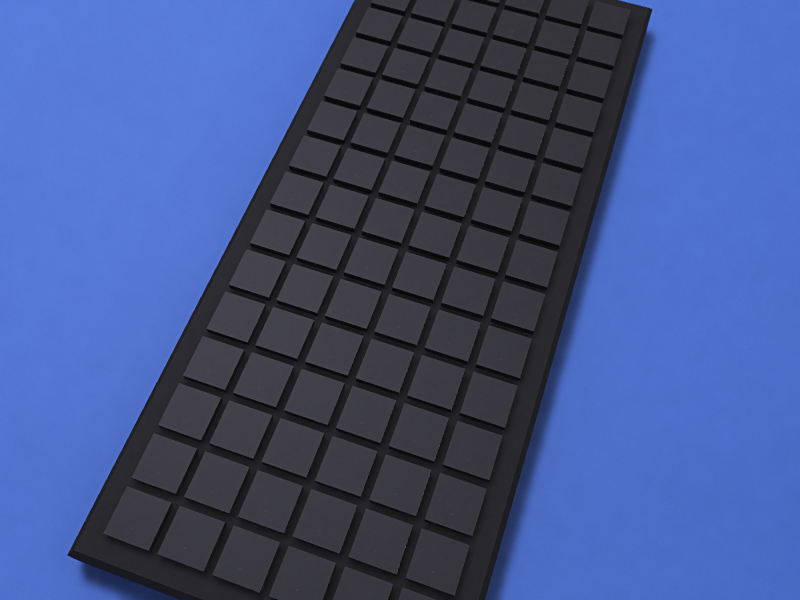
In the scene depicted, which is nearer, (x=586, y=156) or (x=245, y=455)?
(x=245, y=455)

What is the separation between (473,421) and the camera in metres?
0.279

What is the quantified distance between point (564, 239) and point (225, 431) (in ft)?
0.475

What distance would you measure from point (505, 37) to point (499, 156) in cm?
6.5

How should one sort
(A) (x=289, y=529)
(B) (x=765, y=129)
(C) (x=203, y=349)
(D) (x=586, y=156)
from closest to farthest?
(A) (x=289, y=529)
(C) (x=203, y=349)
(D) (x=586, y=156)
(B) (x=765, y=129)

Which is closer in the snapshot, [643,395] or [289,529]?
[289,529]

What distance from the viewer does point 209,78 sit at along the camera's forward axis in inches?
14.39

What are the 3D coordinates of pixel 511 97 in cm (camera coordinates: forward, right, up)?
(34.4, 4.7, 8.6)

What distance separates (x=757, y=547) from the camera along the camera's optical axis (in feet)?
0.900

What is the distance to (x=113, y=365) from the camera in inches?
11.89

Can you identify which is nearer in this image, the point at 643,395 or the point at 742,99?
the point at 643,395

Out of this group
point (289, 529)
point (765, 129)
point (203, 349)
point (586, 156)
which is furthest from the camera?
point (765, 129)

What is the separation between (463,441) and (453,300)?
0.053m

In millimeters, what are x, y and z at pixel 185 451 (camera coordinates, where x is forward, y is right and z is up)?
(270, -71, -50)

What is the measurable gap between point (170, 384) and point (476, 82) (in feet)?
0.578

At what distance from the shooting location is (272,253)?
30.8cm

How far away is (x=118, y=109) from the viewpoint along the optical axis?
0.357 metres

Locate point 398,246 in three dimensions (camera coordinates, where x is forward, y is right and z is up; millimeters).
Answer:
(310, -1, 20)

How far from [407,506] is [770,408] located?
0.140 metres

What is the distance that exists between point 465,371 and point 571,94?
13.6 cm

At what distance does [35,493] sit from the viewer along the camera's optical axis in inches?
11.04

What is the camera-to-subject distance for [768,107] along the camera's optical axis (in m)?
0.361

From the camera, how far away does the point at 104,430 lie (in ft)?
0.954
